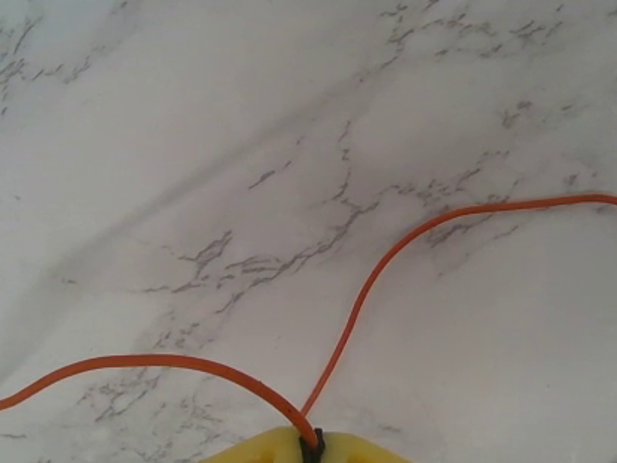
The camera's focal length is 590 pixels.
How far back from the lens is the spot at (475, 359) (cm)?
14.9

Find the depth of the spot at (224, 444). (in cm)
16.7

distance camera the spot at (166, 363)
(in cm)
17.3

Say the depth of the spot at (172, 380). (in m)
0.172

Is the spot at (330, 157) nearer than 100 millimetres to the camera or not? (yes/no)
no

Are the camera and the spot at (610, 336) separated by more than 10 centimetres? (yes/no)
yes

